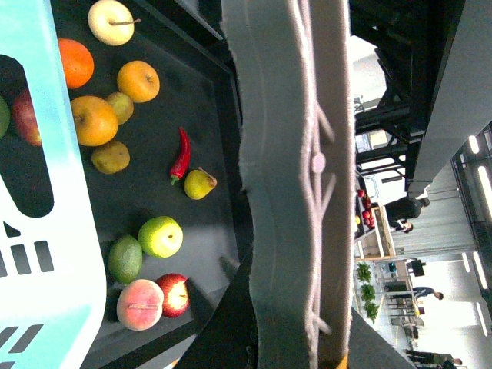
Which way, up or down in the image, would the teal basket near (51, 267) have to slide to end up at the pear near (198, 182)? up
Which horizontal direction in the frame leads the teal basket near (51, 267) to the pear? right
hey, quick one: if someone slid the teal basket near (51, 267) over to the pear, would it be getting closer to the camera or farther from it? farther
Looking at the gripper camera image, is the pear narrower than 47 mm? no
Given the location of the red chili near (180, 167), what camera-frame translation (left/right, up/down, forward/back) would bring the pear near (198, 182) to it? left: 42 mm, up: 36 mm and back: 10 mm
